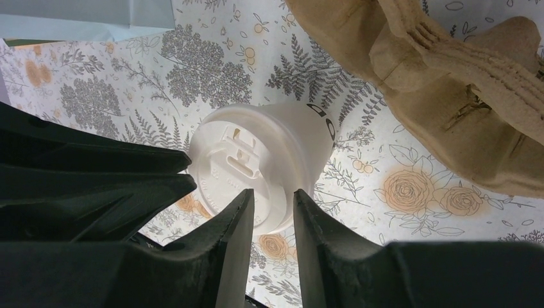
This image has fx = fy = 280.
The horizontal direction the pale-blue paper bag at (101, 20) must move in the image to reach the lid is right.
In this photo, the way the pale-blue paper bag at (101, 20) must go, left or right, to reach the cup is right.
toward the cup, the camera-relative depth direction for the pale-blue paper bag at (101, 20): closer
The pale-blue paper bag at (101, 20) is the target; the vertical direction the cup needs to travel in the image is up.
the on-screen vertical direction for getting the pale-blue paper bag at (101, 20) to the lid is down
